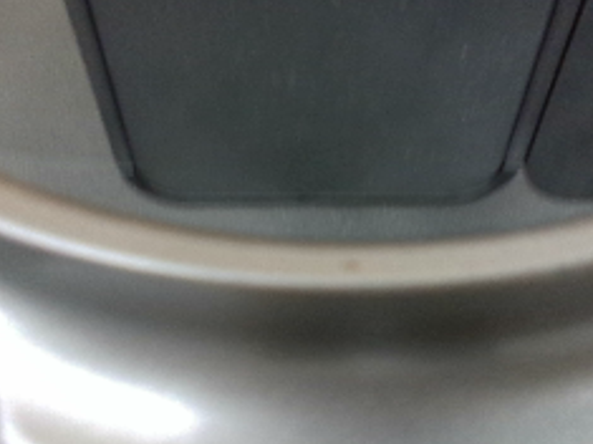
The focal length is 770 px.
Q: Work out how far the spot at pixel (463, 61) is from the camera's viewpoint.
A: 19.5 centimeters.
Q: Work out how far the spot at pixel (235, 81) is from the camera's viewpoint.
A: 20.1 centimeters.
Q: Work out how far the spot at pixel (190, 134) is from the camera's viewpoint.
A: 21.8 centimeters.
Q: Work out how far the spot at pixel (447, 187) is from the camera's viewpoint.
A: 23.7 centimeters.
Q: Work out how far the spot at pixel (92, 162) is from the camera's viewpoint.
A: 38.9 centimeters.
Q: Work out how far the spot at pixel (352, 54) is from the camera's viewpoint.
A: 19.3 centimeters.
